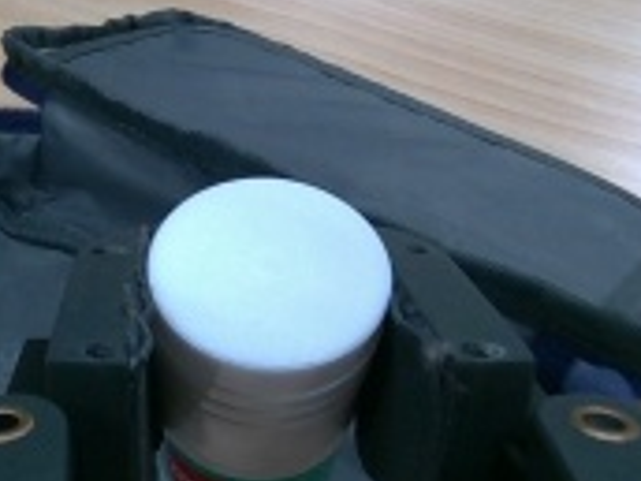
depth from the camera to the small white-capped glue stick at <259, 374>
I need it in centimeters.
8.1 cm.

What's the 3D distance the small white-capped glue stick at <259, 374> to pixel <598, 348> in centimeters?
10.9 cm.

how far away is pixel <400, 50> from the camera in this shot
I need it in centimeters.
31.9 cm.

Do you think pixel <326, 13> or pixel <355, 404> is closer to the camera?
Pixel <355, 404>.

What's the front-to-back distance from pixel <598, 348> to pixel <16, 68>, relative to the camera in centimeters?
6.6 cm.

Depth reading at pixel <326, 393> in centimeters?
8.6 cm.

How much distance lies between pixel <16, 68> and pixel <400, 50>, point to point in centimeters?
14.8 cm.

